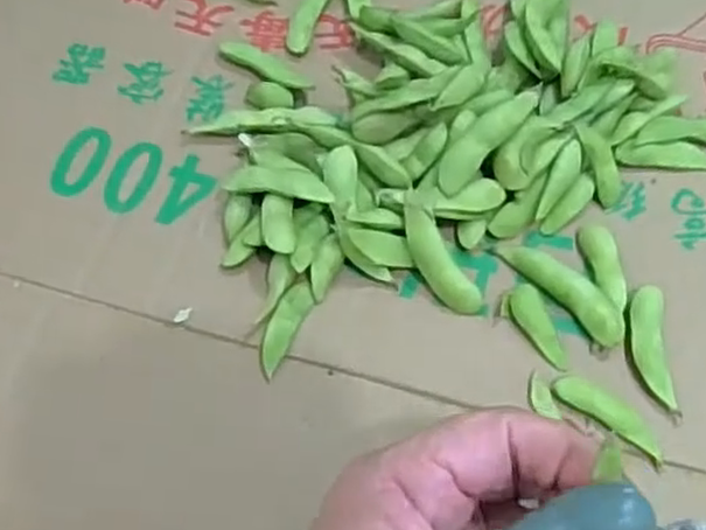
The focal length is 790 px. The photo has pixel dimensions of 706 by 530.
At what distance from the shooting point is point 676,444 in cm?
27.7

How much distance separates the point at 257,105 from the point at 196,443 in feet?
0.483

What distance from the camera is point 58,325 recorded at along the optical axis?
0.307 metres

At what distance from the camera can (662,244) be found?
0.315 metres

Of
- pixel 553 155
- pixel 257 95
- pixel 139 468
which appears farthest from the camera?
pixel 257 95

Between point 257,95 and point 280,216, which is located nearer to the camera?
point 280,216

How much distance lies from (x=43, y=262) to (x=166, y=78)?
9.8 cm

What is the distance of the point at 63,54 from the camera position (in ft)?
1.196

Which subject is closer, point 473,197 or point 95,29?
point 473,197

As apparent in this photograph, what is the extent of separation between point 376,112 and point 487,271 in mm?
77

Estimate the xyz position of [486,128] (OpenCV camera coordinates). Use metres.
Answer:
(0.052, -0.053, 0.309)

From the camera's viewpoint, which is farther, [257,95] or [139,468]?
[257,95]

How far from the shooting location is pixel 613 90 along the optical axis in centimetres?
32.4

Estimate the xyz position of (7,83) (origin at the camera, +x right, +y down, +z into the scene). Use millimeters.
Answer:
(-153, -81, 360)

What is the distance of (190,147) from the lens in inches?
13.44

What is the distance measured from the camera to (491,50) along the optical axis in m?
0.357

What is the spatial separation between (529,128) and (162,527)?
0.201 m

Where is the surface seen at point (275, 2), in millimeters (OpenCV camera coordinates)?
(-36, -123, 375)

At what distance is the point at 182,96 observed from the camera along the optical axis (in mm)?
353

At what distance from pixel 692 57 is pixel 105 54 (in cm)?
26.5

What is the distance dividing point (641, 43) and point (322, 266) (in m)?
0.184

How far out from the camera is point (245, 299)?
1.019ft

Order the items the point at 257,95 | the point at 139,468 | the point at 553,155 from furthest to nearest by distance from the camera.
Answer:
the point at 257,95 → the point at 553,155 → the point at 139,468
